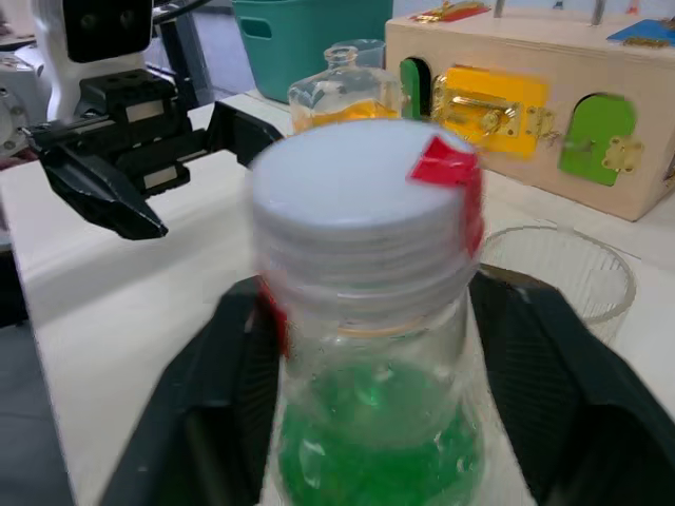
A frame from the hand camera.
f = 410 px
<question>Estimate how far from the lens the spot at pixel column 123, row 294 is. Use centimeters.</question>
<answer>33.2 centimeters</answer>
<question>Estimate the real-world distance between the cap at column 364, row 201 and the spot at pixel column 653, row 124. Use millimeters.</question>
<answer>344 millimeters</answer>
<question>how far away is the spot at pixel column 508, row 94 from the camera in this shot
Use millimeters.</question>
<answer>379 millimeters</answer>
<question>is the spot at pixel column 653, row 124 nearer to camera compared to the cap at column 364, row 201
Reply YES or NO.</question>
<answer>NO</answer>
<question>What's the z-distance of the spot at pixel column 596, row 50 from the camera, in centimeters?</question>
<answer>31.5 centimeters</answer>
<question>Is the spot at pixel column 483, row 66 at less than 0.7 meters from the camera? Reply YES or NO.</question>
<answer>YES</answer>
